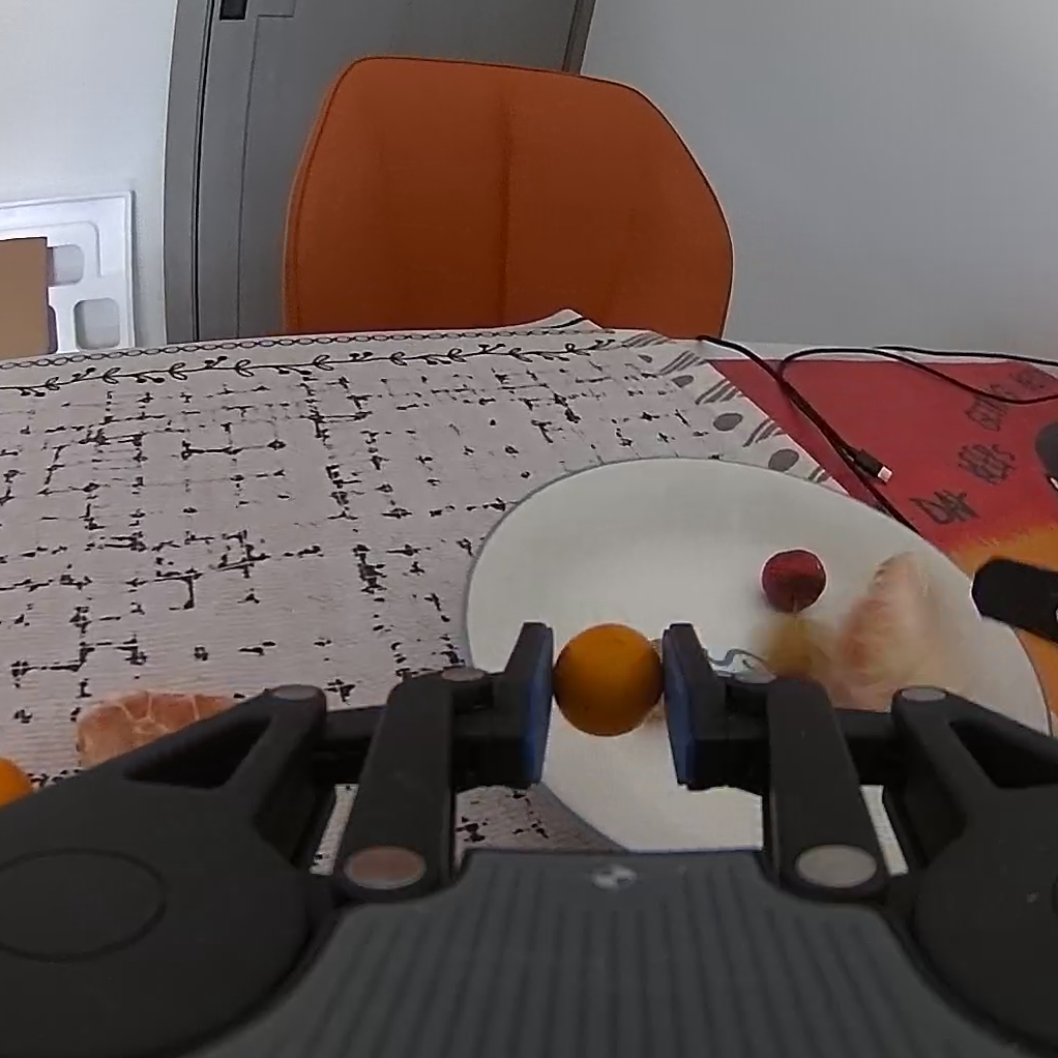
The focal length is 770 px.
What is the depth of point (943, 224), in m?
0.864
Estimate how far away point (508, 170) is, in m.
0.732
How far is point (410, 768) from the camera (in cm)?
7.6
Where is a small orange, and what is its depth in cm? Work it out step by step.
Pixel: (610, 681)
Opposite edges: (608, 624), (608, 735)
Size in pixels = 735 - 624 = 111 px
Real size ≈ 2.0 cm
Distance from the camera = focal length · real size / size in pixels = 770 · 2.0 / 111 = 13.9 cm
